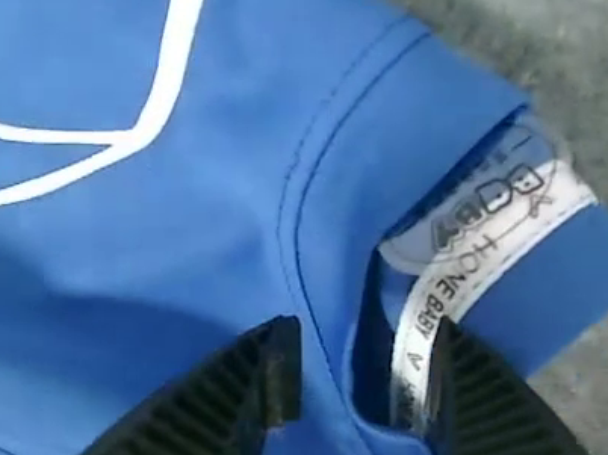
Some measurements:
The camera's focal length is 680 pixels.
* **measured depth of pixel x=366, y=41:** 11.6 centimetres.
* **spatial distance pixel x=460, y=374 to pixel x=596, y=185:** 6.1 centimetres.
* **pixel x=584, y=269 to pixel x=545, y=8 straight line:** 5.1 centimetres.
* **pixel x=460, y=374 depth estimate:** 11.0 centimetres.
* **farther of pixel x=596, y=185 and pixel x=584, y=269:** Pixel x=596, y=185.
